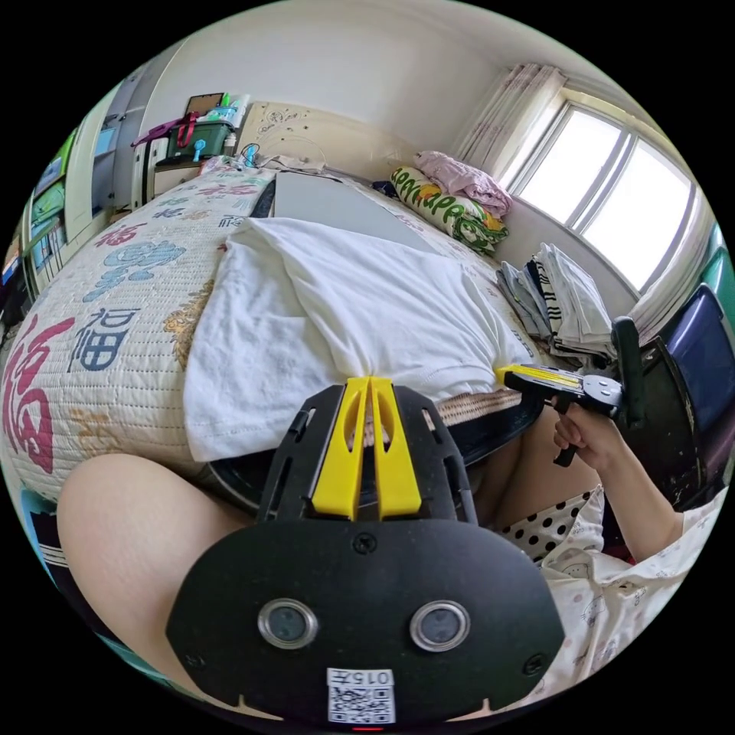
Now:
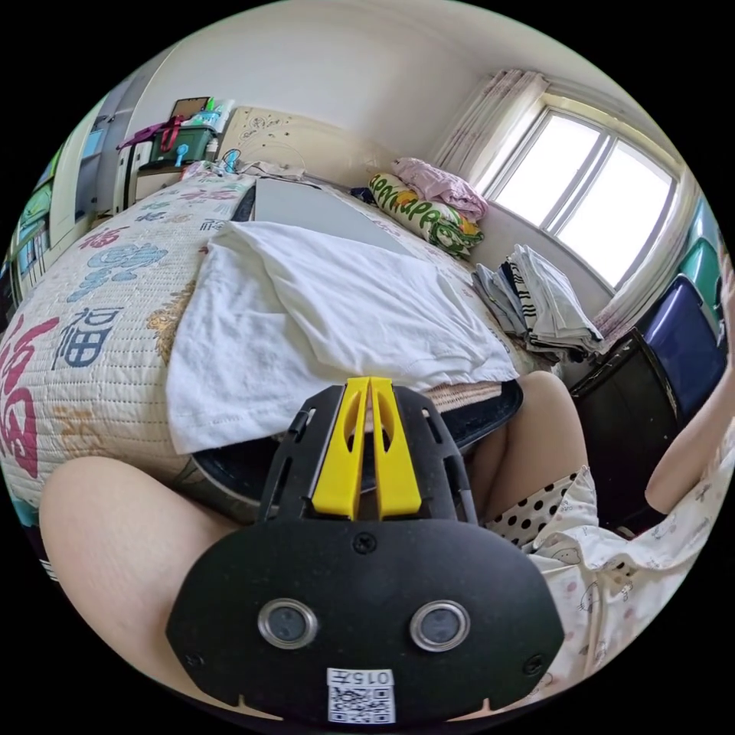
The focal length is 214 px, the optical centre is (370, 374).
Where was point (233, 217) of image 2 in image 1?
[253, 213]
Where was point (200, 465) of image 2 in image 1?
[217, 473]
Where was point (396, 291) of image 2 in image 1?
[420, 292]
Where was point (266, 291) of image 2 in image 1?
[286, 292]
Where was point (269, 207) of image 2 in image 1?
[289, 202]
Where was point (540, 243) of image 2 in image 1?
[565, 241]
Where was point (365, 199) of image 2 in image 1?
[387, 193]
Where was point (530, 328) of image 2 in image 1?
[554, 332]
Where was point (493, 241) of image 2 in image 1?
[518, 238]
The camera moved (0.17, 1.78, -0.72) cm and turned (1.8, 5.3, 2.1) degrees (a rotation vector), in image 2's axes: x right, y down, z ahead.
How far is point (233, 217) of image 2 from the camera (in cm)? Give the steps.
In image 1: (253, 213)
Lens distortion: too large to triangulate
Estimated depth ≈ 43.8 cm
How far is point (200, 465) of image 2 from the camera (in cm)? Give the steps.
In image 1: (217, 473)
Lens distortion: too large to triangulate
Estimated depth ≈ 13.6 cm
